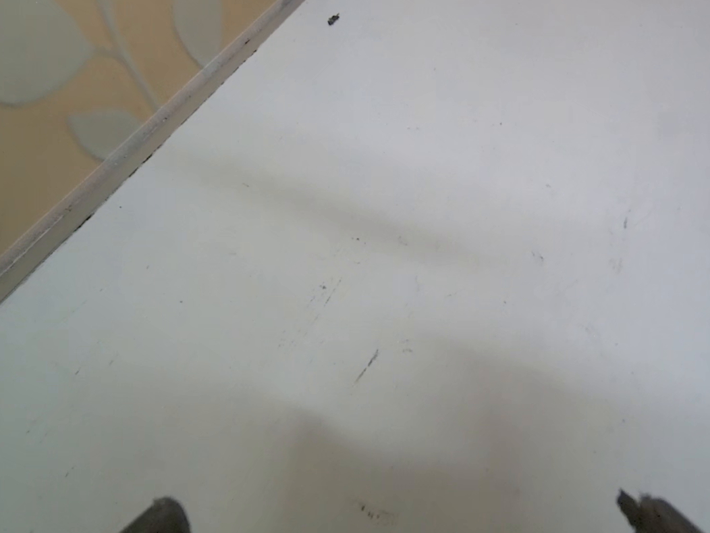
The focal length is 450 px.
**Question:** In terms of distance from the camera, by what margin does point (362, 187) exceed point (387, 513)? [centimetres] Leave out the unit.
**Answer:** 7.6

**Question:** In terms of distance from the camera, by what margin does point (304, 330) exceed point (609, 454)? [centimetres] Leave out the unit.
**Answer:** 3.9

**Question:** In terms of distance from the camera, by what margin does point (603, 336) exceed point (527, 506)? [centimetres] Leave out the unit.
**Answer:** 2.6

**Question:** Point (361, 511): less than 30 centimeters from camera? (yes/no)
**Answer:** yes

